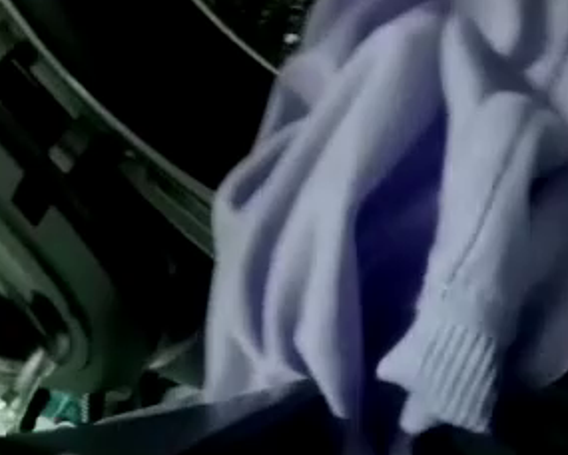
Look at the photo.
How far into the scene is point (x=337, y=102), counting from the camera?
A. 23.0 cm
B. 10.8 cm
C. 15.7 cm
B.
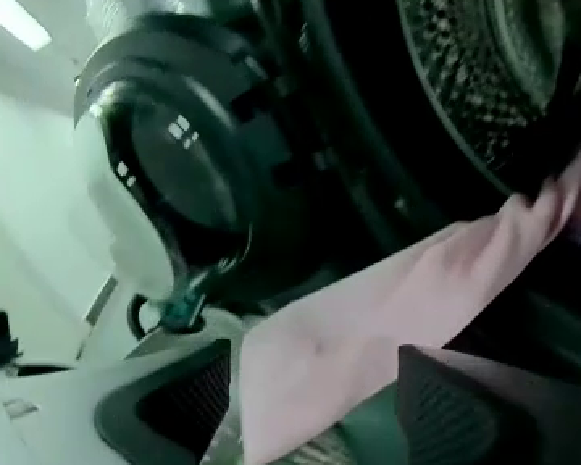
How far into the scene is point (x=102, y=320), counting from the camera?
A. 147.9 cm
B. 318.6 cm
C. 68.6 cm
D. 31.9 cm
A.
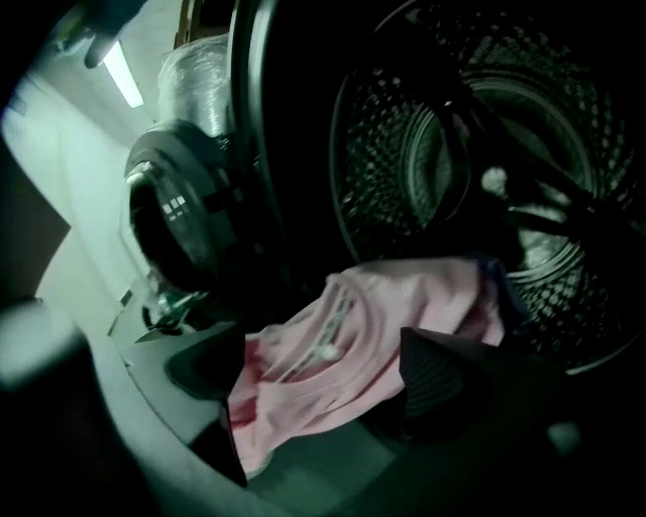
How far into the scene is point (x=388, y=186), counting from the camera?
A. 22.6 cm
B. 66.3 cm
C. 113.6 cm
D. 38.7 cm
D.
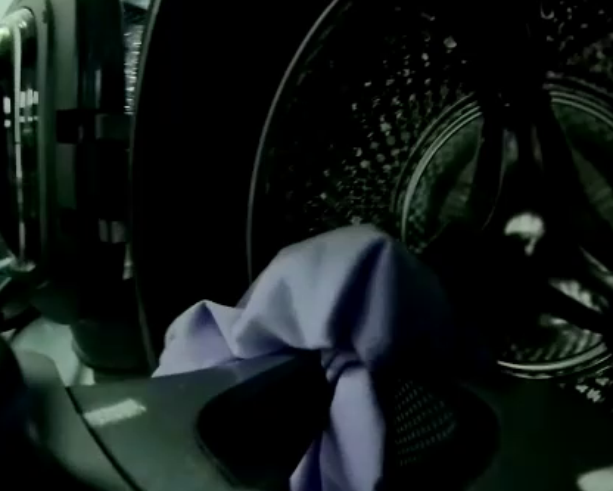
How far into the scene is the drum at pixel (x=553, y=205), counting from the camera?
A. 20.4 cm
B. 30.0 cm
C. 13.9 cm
A.
